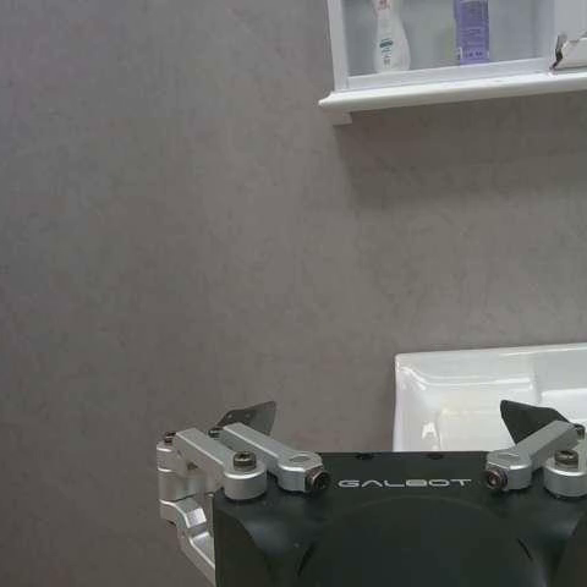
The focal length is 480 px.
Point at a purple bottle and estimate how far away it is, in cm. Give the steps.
Pixel: (472, 45)
Opposite edges: (456, 32), (488, 30)
Size in pixels = √((488 - 456)² + (32 - 30)²) = 32 px
Real size ≈ 4.1 cm
Depth = focal length × real size / size in pixels = 480 × 4.1 / 32 = 61.5 cm
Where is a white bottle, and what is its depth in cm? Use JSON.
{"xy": [393, 54], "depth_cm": 62.1}
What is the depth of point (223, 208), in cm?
76.2
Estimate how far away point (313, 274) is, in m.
0.775
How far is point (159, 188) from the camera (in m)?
0.763
